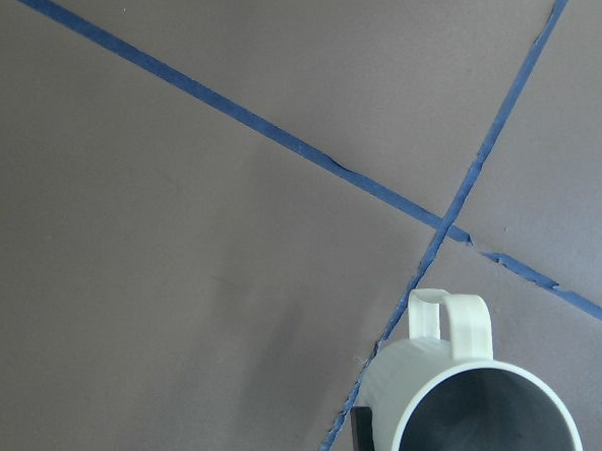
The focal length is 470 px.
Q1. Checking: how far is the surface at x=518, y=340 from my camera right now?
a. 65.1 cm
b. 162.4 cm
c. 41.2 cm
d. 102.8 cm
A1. c

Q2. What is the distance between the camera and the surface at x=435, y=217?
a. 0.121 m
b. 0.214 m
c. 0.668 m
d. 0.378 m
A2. d

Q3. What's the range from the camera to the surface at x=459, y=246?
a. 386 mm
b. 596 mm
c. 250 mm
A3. a

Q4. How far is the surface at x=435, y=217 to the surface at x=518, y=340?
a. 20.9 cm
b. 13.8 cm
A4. b

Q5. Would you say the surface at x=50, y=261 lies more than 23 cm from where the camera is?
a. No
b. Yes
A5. b

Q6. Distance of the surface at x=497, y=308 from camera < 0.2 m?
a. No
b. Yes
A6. a

